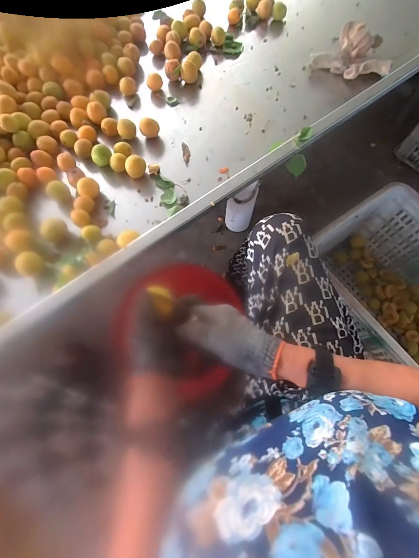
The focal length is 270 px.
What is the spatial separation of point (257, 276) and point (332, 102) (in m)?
0.497

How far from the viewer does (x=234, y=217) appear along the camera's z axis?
873 millimetres

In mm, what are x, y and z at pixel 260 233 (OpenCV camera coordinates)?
(86, -78, 449)

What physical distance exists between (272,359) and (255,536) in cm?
15.4

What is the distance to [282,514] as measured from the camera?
0.651 feet

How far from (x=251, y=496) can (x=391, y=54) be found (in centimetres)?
95.4

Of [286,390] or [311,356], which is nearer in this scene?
[311,356]

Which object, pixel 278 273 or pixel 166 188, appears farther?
pixel 166 188

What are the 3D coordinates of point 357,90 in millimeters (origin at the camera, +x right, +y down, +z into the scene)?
(349, -445, 629)

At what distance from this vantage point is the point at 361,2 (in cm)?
77.6

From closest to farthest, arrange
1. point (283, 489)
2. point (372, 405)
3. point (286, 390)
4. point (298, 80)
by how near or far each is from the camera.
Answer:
point (283, 489), point (372, 405), point (286, 390), point (298, 80)

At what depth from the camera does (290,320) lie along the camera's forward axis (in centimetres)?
41.3

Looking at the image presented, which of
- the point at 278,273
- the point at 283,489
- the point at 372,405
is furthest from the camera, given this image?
the point at 278,273

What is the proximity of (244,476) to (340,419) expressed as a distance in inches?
4.09

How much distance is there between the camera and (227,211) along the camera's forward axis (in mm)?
894

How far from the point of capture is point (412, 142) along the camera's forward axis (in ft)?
3.230

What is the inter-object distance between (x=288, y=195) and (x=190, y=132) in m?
0.473

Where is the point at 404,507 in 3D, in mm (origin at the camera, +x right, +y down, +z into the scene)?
(129, 152, 177)

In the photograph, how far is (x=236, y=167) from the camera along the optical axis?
1.862 ft

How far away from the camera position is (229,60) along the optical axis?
69.8 cm

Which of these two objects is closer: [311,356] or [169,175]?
[311,356]

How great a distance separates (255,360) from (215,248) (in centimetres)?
64.4

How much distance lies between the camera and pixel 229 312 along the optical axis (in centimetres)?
34.1
